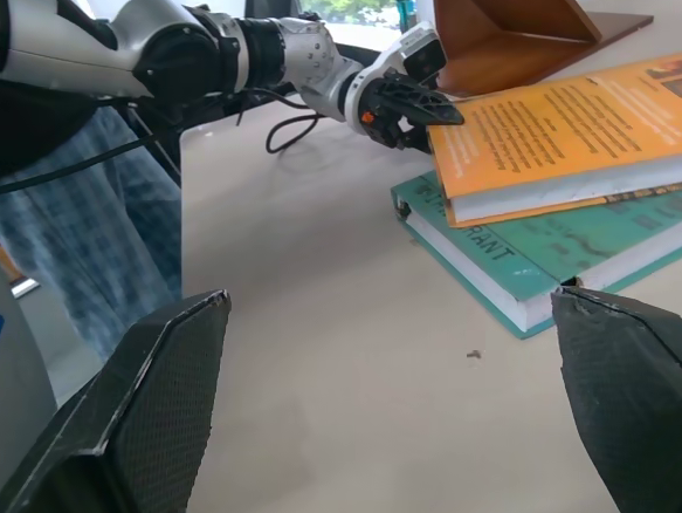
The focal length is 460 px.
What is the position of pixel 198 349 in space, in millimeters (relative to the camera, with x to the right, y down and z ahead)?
(-25, 16, 82)

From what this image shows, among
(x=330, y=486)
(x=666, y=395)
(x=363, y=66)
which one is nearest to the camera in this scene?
(x=666, y=395)

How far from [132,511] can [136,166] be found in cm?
90.9

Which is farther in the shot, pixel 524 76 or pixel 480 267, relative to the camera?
pixel 524 76

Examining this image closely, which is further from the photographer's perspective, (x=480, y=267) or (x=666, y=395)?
(x=480, y=267)

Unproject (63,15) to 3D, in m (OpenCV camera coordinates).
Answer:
(-0.190, -0.165, 0.315)

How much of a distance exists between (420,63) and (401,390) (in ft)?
1.021

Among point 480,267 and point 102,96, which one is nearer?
point 480,267

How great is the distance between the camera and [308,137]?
22.46 inches

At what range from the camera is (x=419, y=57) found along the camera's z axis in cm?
42.6

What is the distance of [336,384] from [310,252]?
140 mm

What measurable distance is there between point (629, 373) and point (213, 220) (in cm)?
44.2

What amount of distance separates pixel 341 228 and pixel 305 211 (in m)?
0.054

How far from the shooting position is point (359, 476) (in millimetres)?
223

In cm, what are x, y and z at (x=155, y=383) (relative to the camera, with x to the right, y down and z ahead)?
(-2.7, 1.8, 6.6)

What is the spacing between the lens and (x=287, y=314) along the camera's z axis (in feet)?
1.084

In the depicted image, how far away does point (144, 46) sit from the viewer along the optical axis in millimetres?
335

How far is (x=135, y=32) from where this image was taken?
13.25 inches

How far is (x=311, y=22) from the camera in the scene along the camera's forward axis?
42.7 cm

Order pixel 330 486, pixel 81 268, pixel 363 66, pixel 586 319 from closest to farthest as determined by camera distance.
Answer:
pixel 586 319
pixel 330 486
pixel 363 66
pixel 81 268

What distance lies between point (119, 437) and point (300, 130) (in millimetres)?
572

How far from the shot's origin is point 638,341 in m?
0.070

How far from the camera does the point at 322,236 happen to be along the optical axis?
1.306 feet
